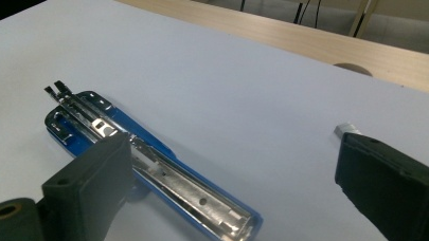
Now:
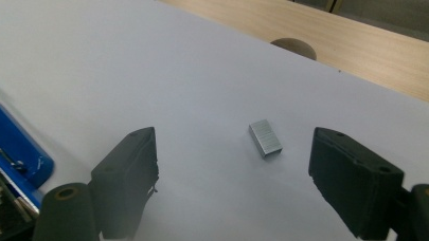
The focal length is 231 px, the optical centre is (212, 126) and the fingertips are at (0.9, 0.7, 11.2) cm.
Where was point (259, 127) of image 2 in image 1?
[344, 127]
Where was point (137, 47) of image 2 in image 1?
[225, 70]
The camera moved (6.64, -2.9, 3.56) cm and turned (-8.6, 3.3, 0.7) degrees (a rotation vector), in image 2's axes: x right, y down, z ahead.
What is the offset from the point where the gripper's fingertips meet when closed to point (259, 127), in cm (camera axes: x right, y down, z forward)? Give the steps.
Match in image 1: (344, 127)
Lens distortion: small
Corrected for the turn = (344, 127) rotated by (8.6, -3.3, -0.7) degrees = (328, 91)
Shift in x = 328 - 259 = 69 px
Pixels from centre = 328 - 212 = 116 px
Depth = (focal length * move right - pixels from centre * move ahead) / shift = (231 * 6.64 - 116 * 3.56) / 69 = (1533.84 - 412.96) / 69 = 1120.88 / 69 = 16.2 cm
Right of the camera = (x - centre x) * depth / focal length = (259 - 212) * 16.2 / 231 = 3.3 cm
Down from the camera = (y - centre y) * depth / focal length = (127 - 126) * 16.2 / 231 = 0.1 cm
From the fingertips = (right, down, depth) - fingertips = (3.3, 0.1, 16.2) - (0.9, 0.7, 11.2) = (2.4, -0.6, 5.0) cm
Would closing now pinch that exact spot? no
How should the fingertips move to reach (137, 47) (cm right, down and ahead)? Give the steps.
Match in image 1: (225, 70)
Lens distortion: small
Corrected for the turn = (225, 70) rotated by (8.6, -3.3, -0.7) degrees = (211, 32)
Shift in x = 211 - 137 = 74 px
Pixels from centre = 211 - 212 = -1 px
Depth = (focal length * move right - pixels from centre * move ahead) / shift = (231 * 6.64 - (-1) * 3.56) / 74 = (1533.84 - (-3.56)) / 74 = 1537.4 / 74 = 20.8 cm
Right of the camera = (x - centre x) * depth / focal length = (137 - 212) * 20.8 / 231 = -6.8 cm
Down from the camera = (y - centre y) * depth / focal length = (47 - 126) * 20.8 / 231 = -7.1 cm
From the fingertips = (right, down, depth) - fingertips = (-6.8, -7.1, 20.8) - (0.9, 0.7, 11.2) = (-7.7, -7.8, 9.6) cm
Would closing now pinch that exact spot? no
